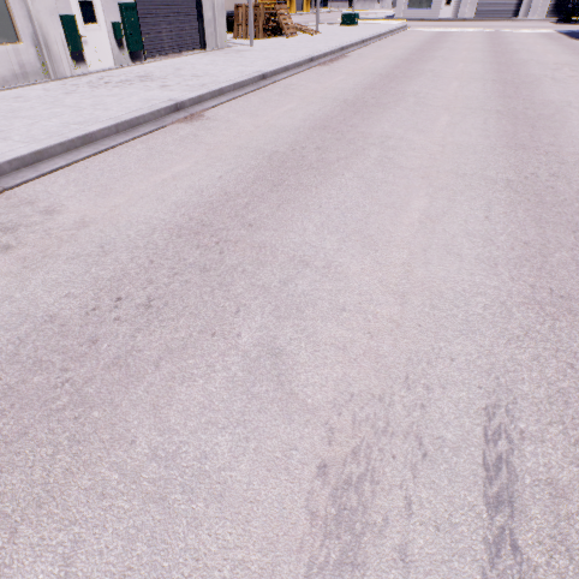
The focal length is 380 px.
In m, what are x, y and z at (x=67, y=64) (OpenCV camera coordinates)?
(-7.48, -7.55, 12.82)

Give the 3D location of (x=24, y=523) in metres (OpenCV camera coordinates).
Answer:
(-1.38, 1.22, 1.90)

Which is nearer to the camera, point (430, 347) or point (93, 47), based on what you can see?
point (430, 347)

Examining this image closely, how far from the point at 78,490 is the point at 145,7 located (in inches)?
774

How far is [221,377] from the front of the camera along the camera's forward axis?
2725 mm

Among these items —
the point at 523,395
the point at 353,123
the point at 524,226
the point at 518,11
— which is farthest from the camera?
the point at 518,11

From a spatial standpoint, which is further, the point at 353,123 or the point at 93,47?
the point at 93,47

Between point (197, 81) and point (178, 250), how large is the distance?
962 cm

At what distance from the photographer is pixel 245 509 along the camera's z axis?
2.00 meters

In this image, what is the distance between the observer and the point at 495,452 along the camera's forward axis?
7.63 ft

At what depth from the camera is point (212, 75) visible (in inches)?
496

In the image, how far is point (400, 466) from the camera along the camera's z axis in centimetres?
223

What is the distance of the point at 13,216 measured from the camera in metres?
4.75

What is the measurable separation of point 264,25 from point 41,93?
18.5 m

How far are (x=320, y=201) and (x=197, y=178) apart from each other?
200 cm

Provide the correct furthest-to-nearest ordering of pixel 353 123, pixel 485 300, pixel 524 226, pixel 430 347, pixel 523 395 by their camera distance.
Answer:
pixel 353 123 → pixel 524 226 → pixel 485 300 → pixel 430 347 → pixel 523 395

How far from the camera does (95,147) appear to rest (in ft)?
22.7

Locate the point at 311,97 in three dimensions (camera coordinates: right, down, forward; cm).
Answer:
(58, -533, 1097)

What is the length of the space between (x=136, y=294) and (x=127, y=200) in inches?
90.2

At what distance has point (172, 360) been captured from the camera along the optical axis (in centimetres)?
284

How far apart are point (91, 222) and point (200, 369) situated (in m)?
2.94

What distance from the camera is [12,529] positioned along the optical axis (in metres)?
1.87
